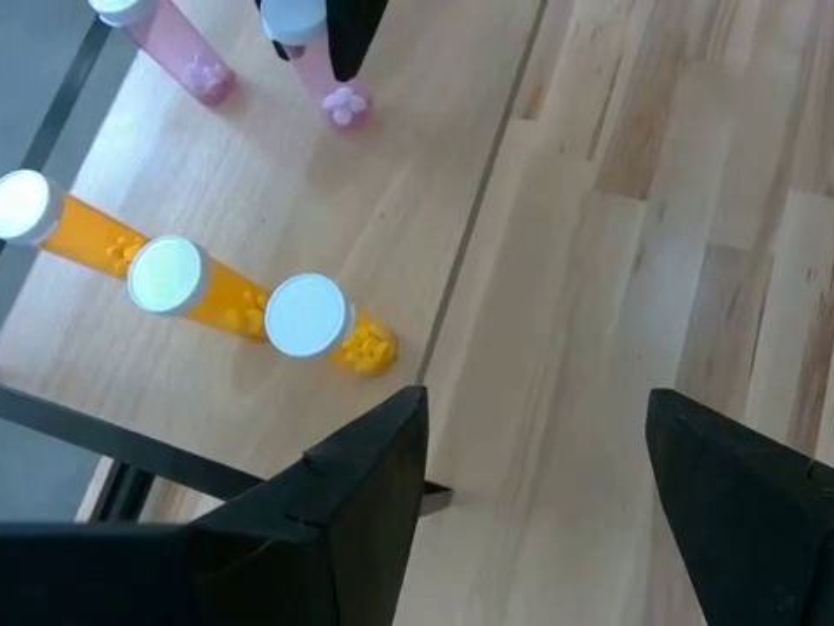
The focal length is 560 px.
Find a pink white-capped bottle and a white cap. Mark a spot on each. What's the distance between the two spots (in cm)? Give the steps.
Pink white-capped bottle: pixel (291, 33), depth ~ 20.4 cm
White cap: pixel (25, 200), depth ~ 19.6 cm
Difference in the image plane ~ 11.1 cm
Depth difference = 20.4 - 19.6 = 0.8 cm
Straight-line distance = sqrt(difference in the image plane**2 + depth difference**2) = sqrt(11.1**2 + 0.8**2) = 11.1 cm
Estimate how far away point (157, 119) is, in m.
0.274
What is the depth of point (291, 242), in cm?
24.9
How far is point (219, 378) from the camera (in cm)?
23.8
